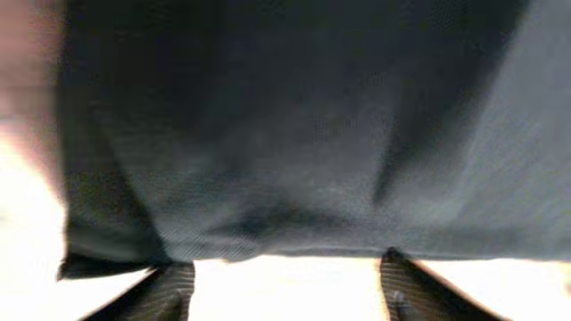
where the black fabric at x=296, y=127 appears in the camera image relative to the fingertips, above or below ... above
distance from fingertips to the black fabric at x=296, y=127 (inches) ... 1.9
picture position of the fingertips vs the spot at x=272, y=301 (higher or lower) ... higher
